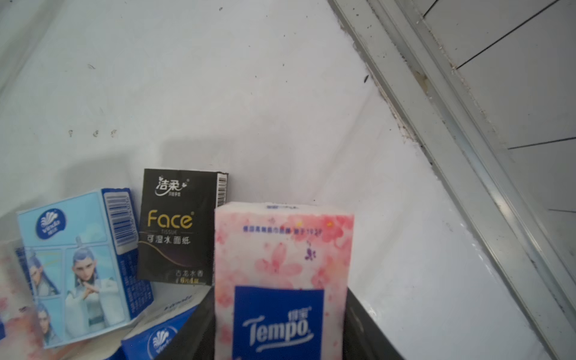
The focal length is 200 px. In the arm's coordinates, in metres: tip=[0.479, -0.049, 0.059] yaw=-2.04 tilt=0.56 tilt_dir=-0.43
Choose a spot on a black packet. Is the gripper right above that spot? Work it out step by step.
Black packet: at (178, 224)
Spot straight below the gripper: (282, 295)
Offset right in the picture ≈ -0.060 m
Offset up in the picture ≈ 0.029 m
Picture right, in the arm's axes = (cos(yaw), sin(yaw)) = (cos(-2.04), sin(-2.04)) = (-0.452, -0.892)
Picture up, in the arm's axes = (-sin(yaw), cos(yaw)) = (0.892, -0.452)
Move = offset right × picture right + offset up × picture up = -0.060 × (-0.452, -0.892) + 0.029 × (0.892, -0.452) = (0.053, 0.040) m
New position = tip + move = (0.479, -0.049) + (0.053, 0.040) = (0.532, -0.009) m
Length of the move = √(0.053² + 0.040²) = 0.066 m
Lined up (within 0.02 m)? 0.066 ≥ 0.02, so no
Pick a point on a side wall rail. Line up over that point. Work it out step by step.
Side wall rail: at (451, 150)
Spot straight below the gripper: (282, 295)
Offset right in the picture ≈ 0.119 m
Offset up in the picture ≈ 0.076 m
Picture right, in the arm's axes = (cos(yaw), sin(yaw)) = (cos(-2.04), sin(-2.04)) = (-0.452, -0.892)
Picture up, in the arm's axes = (-sin(yaw), cos(yaw)) = (0.892, -0.452)
Move = offset right × picture right + offset up × picture up = 0.119 × (-0.452, -0.892) + 0.076 × (0.892, -0.452) = (0.014, -0.140) m
New position = tip + move = (0.479, -0.049) + (0.014, -0.140) = (0.493, -0.189) m
Length of the move = √(0.014² + (-0.140)²) = 0.141 m
Lined up already (within 0.02 m)? 0.141 ≥ 0.02, so no
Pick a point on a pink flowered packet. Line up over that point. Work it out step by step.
Pink flowered packet: at (280, 249)
Spot straight below the gripper: (282, 295)
Offset right in the picture ≈ 0.000 m
Offset up in the picture ≈ 0.027 m
Picture right, in the arm's axes = (cos(yaw), sin(yaw)) = (cos(-2.04), sin(-2.04)) = (-0.452, -0.892)
Picture up, in the arm's axes = (-sin(yaw), cos(yaw)) = (0.892, -0.452)
Move = offset right × picture right + offset up × picture up = 0.000 × (-0.452, -0.892) + 0.027 × (0.892, -0.452) = (0.024, -0.012) m
New position = tip + move = (0.479, -0.049) + (0.024, -0.012) = (0.503, -0.061) m
Length of the move = √(0.024² + (-0.012)²) = 0.027 m
Lined up already (within 0.02 m)? 0.027 ≥ 0.02, so no
